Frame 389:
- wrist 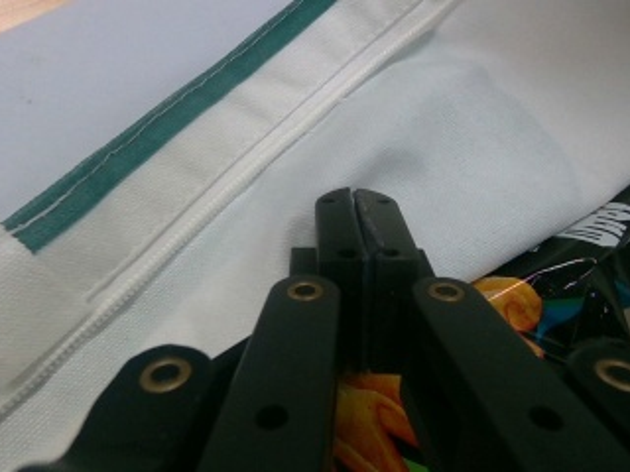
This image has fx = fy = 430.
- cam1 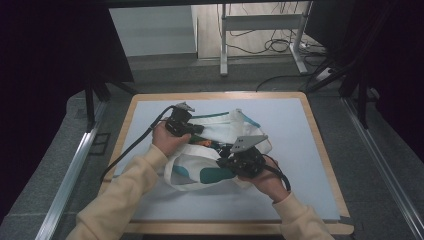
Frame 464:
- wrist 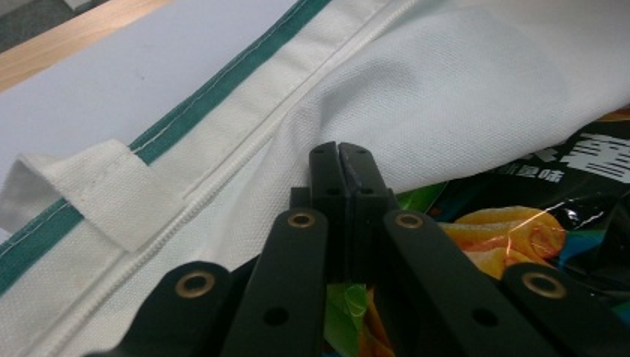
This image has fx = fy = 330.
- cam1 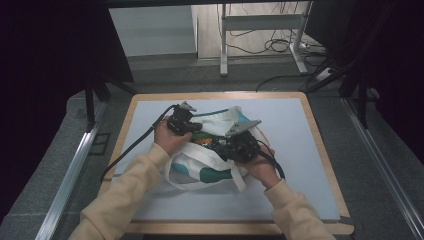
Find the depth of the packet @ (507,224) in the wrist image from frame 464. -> 4.2 in.
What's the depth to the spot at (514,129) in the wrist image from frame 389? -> 5.2 in.
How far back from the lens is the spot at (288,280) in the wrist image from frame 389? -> 3.0 in.
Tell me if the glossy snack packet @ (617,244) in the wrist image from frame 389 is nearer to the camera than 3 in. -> No.
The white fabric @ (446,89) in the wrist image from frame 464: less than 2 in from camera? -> No.
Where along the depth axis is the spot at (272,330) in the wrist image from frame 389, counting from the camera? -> 2.5 in.
